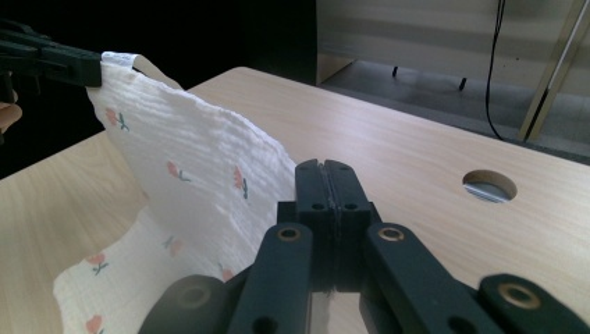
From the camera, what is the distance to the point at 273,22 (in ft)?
3.57

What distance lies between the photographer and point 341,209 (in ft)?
0.25

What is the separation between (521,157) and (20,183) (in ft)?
2.25

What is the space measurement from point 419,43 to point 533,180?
1.23 meters

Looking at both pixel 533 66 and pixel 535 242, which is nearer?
pixel 535 242

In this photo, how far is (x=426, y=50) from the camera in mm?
1354

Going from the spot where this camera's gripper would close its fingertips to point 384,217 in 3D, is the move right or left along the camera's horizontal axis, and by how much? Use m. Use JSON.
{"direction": "right", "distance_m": 0.081}

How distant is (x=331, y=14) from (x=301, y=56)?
0.47 m

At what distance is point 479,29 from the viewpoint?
117.5cm

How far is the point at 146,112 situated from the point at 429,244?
0.26 meters

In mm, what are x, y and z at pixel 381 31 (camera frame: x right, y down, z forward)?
(417, -645, 1435)

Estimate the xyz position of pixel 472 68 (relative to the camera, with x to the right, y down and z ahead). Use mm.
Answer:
(755, -415, 1276)

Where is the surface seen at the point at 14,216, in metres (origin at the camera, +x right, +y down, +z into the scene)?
(-0.368, 0.065, 0.395)

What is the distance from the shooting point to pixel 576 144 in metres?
1.22

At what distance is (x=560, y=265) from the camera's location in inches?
9.46

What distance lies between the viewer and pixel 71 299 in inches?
11.07

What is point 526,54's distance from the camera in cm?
112.6

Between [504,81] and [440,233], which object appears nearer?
[440,233]

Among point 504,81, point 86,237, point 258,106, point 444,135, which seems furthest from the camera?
point 504,81

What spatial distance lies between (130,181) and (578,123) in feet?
5.64

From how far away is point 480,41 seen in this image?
1196 mm

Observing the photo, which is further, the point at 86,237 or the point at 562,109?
the point at 562,109

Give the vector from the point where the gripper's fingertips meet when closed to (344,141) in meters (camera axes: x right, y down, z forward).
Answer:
(0.059, -0.041, 0.297)

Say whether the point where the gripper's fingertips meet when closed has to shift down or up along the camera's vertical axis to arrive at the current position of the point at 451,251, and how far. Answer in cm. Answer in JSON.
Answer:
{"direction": "down", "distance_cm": 6.7}

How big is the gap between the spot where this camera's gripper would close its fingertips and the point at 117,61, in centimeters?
20.9

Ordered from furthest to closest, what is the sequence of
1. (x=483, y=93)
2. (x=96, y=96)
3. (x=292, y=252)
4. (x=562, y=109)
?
1. (x=483, y=93)
2. (x=562, y=109)
3. (x=96, y=96)
4. (x=292, y=252)

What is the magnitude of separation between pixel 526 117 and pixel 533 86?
126 mm
